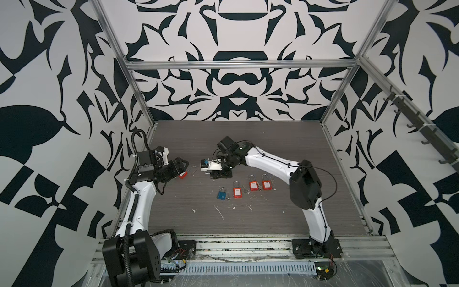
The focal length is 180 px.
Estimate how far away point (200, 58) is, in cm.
95.3
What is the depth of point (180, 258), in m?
0.731
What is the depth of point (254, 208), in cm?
87.0
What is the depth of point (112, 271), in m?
0.393
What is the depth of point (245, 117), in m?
1.270
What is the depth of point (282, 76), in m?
1.041
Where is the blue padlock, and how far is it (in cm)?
(221, 195), 89.8 cm
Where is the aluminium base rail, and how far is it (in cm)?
(208, 249), 76.6 cm
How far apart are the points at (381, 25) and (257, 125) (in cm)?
78.4
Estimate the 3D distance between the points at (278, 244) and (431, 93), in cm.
78.5
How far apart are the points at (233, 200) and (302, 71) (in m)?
0.794
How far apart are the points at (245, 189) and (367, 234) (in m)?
0.580
